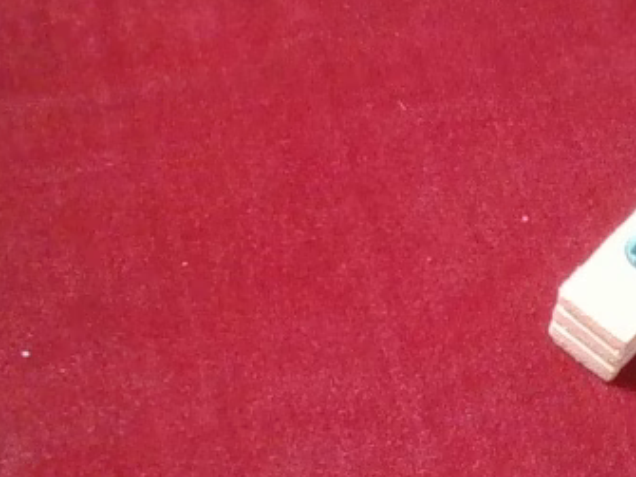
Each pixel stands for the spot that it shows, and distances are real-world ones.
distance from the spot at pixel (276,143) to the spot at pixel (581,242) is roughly 11.5 cm
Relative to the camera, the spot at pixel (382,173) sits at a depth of 41.0 cm.
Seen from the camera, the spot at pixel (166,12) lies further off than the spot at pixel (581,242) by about 6.5 cm.
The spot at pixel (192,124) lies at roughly 42.6 cm from the camera.
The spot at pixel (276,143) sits 41.9 cm from the camera.
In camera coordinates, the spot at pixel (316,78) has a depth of 43.5 cm.
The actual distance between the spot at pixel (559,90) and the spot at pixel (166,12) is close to 15.5 cm.
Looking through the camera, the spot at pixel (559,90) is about 42.7 cm away.
